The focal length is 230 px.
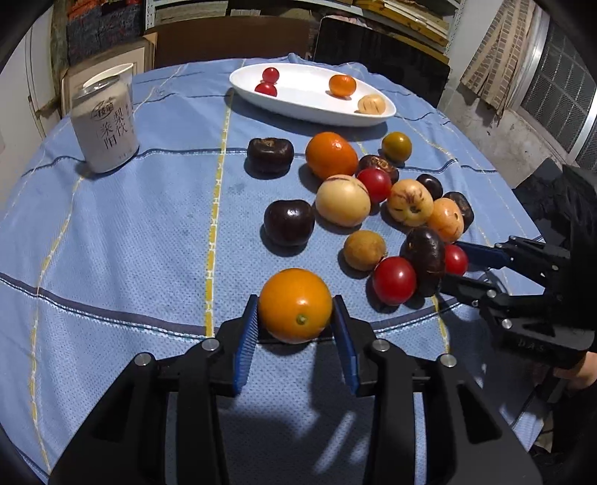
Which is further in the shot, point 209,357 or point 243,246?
point 243,246

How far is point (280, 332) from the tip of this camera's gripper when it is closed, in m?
0.028

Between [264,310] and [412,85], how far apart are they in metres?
1.677

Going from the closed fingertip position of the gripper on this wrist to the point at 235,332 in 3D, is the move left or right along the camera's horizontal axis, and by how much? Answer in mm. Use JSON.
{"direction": "left", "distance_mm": 24}

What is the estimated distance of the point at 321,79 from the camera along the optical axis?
35.4 centimetres

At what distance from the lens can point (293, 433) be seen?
9.0 centimetres

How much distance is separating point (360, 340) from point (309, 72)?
45.9 centimetres

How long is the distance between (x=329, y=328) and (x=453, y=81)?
1.940 meters

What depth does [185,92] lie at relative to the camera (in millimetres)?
285

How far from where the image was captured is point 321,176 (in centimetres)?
17.9

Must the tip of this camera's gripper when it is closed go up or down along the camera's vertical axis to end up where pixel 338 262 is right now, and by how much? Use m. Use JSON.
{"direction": "up", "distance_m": 0.024}

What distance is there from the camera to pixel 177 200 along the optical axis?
0.160 meters

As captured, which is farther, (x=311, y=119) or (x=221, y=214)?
(x=311, y=119)

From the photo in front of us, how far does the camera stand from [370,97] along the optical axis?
0.266 metres

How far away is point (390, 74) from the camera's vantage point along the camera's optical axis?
3.375ft

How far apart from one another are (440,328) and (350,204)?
0.114 metres

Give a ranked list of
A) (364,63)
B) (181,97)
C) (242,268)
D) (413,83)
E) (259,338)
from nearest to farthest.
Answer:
(259,338) → (242,268) → (181,97) → (364,63) → (413,83)

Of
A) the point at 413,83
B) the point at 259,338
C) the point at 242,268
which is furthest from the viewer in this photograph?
the point at 413,83

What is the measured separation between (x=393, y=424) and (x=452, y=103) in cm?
194.2

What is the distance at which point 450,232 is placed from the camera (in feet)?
0.535

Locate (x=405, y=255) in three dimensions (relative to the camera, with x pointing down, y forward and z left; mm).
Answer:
(6, 136, -71)

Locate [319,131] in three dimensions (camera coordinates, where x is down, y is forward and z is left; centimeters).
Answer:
(-13.8, 25.1, -3.0)

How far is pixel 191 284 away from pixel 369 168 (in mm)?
161

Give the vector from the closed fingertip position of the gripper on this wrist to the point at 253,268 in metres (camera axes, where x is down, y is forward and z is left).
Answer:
(-0.021, 0.011, 0.026)

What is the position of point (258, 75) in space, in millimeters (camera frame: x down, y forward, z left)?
(-297, 315, 64)

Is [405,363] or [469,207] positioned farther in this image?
[469,207]

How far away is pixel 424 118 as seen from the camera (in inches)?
14.22
